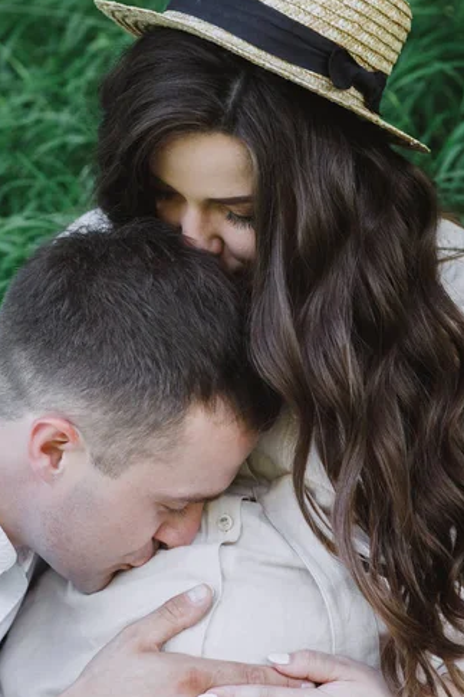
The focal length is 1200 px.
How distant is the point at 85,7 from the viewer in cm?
486

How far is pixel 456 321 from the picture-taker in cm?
257

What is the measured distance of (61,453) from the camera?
2.32m

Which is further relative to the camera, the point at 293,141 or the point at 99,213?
the point at 99,213

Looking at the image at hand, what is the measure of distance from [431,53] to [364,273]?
1914 mm

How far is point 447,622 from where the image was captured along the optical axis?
8.30 feet

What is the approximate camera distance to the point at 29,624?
2.62m

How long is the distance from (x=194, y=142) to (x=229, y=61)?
0.62 feet

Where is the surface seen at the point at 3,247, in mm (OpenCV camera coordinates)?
(-727, -320, 3809)

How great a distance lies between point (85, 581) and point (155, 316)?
58 cm

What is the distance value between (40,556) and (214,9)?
4.08ft

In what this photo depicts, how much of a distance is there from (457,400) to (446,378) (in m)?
0.05

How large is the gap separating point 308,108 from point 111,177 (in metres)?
0.48

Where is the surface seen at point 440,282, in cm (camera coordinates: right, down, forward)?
(46, -15, 265)

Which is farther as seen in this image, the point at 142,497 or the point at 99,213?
the point at 99,213

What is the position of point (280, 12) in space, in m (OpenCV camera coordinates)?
(0.10, -0.68, 2.41)

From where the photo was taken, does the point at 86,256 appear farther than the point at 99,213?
No

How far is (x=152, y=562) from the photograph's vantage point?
2477 millimetres

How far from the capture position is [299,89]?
8.21 feet

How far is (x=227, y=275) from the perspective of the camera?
2.49m

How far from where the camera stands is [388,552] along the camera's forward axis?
248cm
